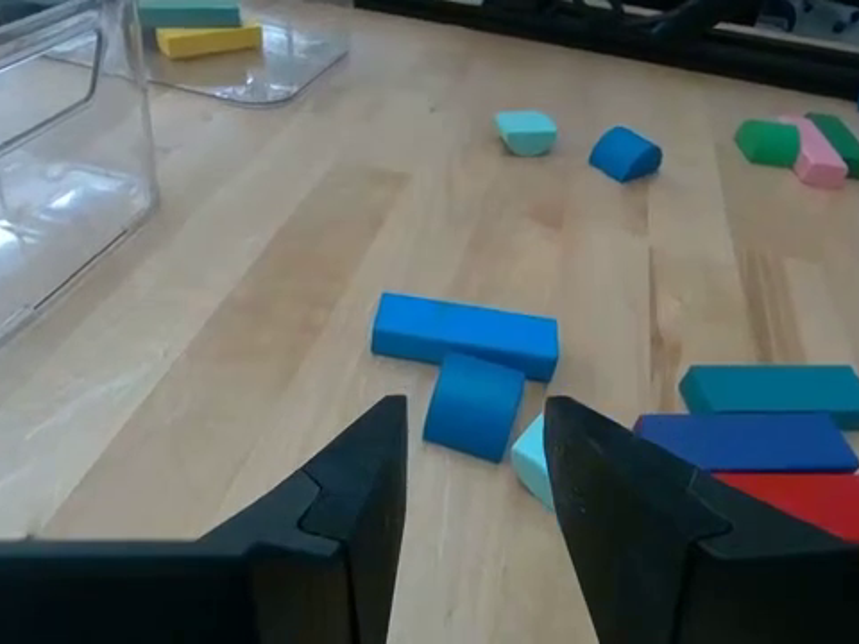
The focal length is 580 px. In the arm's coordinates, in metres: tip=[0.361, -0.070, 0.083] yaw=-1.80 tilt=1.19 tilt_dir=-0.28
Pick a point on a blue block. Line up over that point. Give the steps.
Blue block: pixel (423, 328)
Going straight down, the gripper lands at: (412, 617)
Error right in the image ~ 0.001 m
Error up in the image ~ 0.106 m
Image right, in the arm's axes = (cos(yaw), sin(yaw)) = (cos(-1.80), sin(-1.80)) = (-0.227, -0.974)
Image up, in the arm's axes = (-sin(yaw), cos(yaw)) = (0.974, -0.227)
Move = error right * image right + error up * image up = 0.001 * (-0.227, -0.974) + 0.106 * (0.974, -0.227) = (0.103, -0.025) m
Goal = tip + move = (0.361, -0.070) + (0.103, -0.025) = (0.464, -0.095) m
Distance to move = sqrt(0.103**2 + (-0.025)**2) = 0.106 m
Lined up before the move (within 0.02 m)? 0.106 >= 0.02, so no
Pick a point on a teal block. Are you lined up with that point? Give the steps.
Teal block: pixel (722, 387)
Going straight down, the gripper lands at: (412, 617)
Error right in the image ~ 0.117 m
Error up in the image ~ 0.083 m
Image right, in the arm's axes = (cos(yaw), sin(yaw)) = (cos(-1.80), sin(-1.80)) = (-0.227, -0.974)
Image up, in the arm's axes = (-sin(yaw), cos(yaw)) = (0.974, -0.227)
Move = error right * image right + error up * image up = 0.117 * (-0.227, -0.974) + 0.083 * (0.974, -0.227) = (0.054, -0.133) m
Goal = tip + move = (0.361, -0.070) + (0.054, -0.133) = (0.415, -0.203) m
Distance to move = sqrt(0.054**2 + (-0.133)**2) = 0.144 m
Lined up (within 0.02 m)? 0.144 >= 0.02, so no
